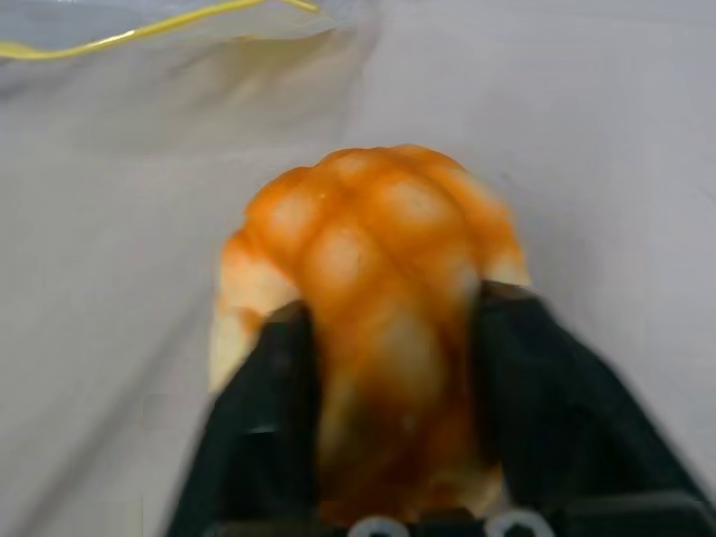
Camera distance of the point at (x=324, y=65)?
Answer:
18.4 centimetres
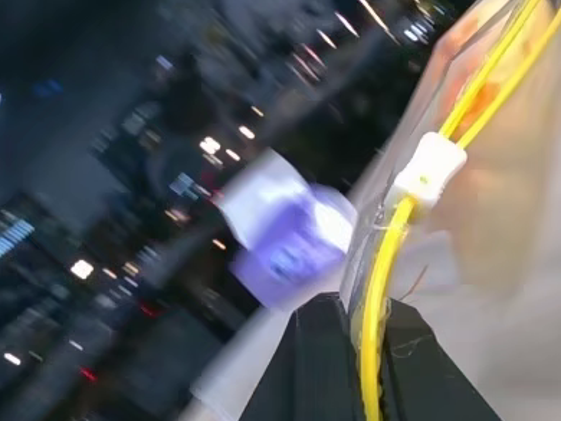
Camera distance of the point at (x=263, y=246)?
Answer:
53.4 centimetres
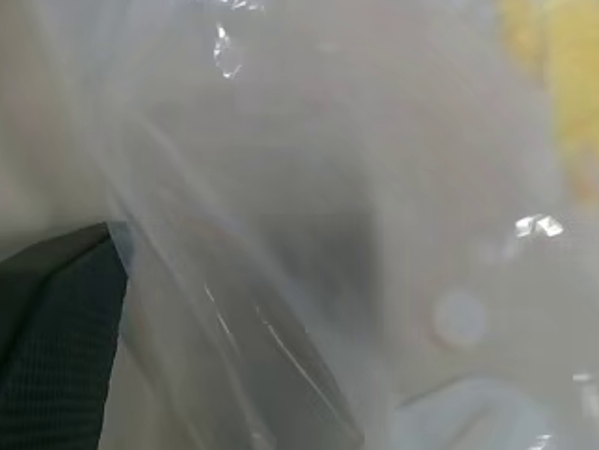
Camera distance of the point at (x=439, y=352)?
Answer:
12.7 centimetres
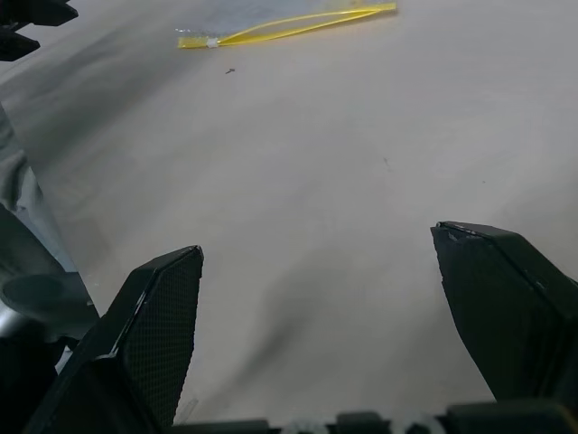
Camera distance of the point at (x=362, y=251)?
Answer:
14.8 centimetres
